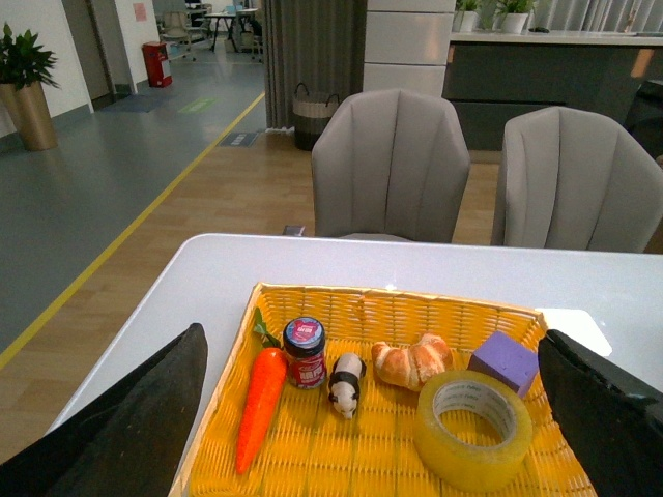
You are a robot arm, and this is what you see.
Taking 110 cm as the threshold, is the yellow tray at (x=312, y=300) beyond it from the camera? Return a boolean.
false
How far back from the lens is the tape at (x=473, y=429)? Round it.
45 cm
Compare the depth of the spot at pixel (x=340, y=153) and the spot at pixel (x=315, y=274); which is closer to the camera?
the spot at pixel (x=315, y=274)
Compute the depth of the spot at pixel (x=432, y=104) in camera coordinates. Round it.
102 cm
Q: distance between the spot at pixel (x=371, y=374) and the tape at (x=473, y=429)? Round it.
13 cm
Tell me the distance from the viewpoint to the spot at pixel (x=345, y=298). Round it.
55 cm
